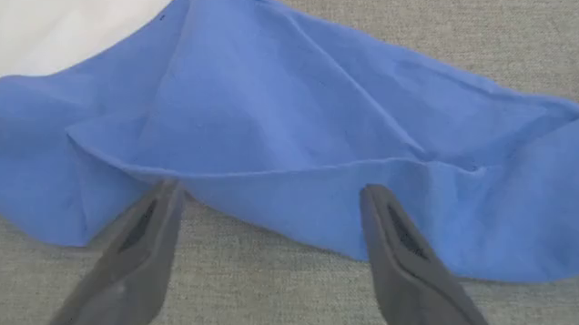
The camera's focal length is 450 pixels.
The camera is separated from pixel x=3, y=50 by 19.9 centimeters.
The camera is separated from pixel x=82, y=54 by 19.6 centimeters.
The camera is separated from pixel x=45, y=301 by 15.0 centimeters.
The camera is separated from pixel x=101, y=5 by 21.0 centimeters.
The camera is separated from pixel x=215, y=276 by 15.1 centimeters.
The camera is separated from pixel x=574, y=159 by 15.6 centimeters.
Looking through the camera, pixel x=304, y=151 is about 16.5 centimeters away.
